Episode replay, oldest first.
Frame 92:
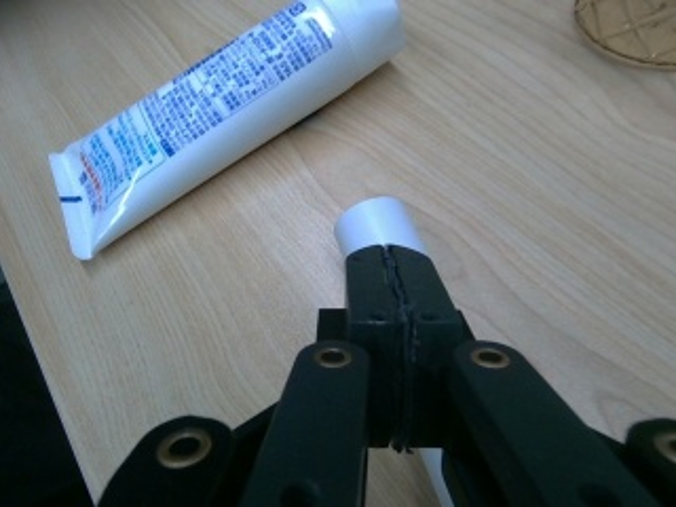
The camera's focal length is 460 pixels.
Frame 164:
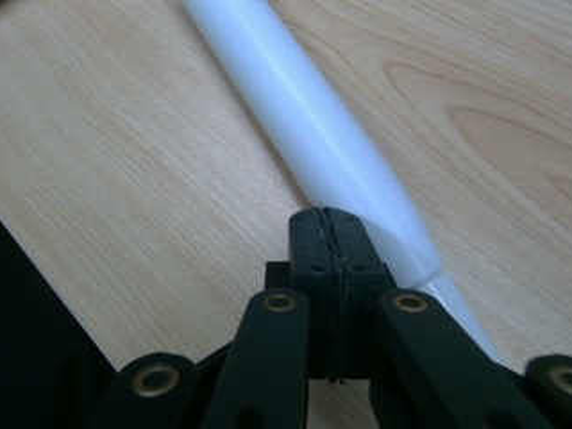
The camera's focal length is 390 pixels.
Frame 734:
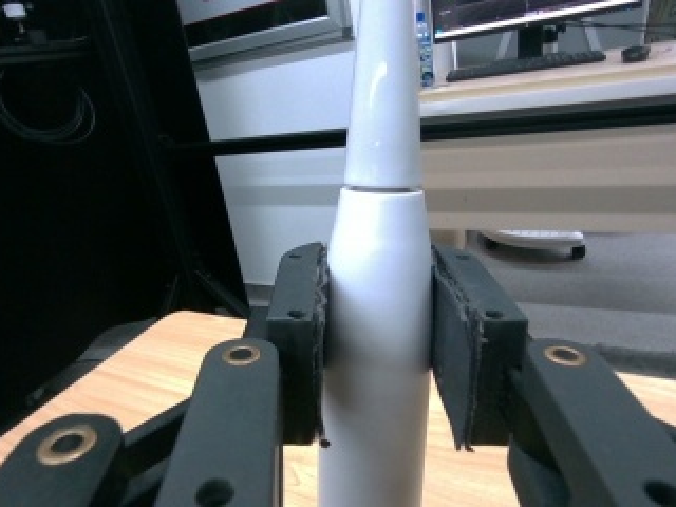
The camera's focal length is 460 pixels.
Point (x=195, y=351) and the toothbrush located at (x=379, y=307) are 483 mm apart.
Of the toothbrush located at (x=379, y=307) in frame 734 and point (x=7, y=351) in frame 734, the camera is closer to the toothbrush located at (x=379, y=307) in frame 734.
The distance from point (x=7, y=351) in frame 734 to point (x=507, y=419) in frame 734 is 1368 mm.
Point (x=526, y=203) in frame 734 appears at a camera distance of 1262 mm.
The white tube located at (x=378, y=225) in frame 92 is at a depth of 133 mm.
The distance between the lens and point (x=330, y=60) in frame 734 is 1309 mm.
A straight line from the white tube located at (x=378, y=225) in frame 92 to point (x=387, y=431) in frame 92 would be 69 mm long.
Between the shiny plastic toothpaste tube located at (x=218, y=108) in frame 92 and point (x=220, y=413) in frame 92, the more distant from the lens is the shiny plastic toothpaste tube located at (x=218, y=108) in frame 92.
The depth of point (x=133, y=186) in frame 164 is 135 mm.
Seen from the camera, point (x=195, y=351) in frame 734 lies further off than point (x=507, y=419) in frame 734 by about 454 mm.
